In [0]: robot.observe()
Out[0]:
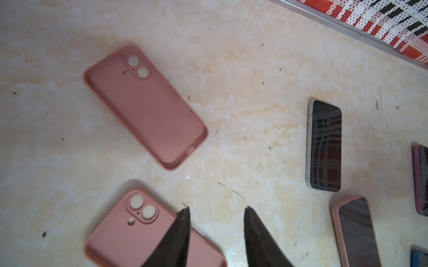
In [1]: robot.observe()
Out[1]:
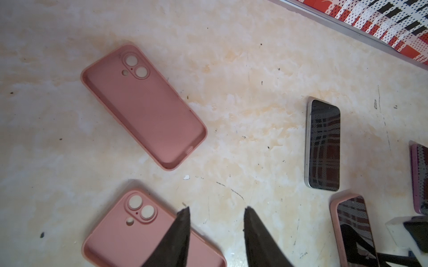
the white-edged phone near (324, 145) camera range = 26.4 cm.
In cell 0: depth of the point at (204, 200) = 19.8 cm.
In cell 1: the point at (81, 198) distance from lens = 16.0 cm.
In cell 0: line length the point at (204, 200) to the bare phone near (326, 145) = 22.6 cm.
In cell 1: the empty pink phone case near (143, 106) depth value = 19.0 cm.
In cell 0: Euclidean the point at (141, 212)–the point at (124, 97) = 13.0 cm.
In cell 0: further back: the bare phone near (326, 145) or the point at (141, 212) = The bare phone near (326, 145).
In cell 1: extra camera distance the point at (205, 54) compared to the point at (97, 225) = 7.1 cm.
